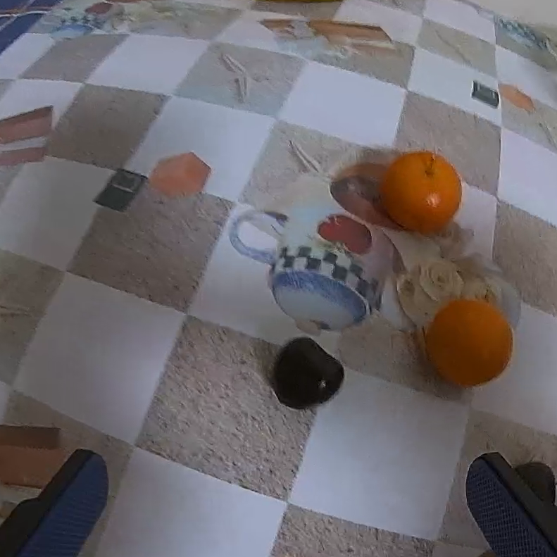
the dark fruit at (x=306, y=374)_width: 0.028 metres
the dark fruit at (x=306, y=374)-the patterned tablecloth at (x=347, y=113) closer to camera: the dark fruit
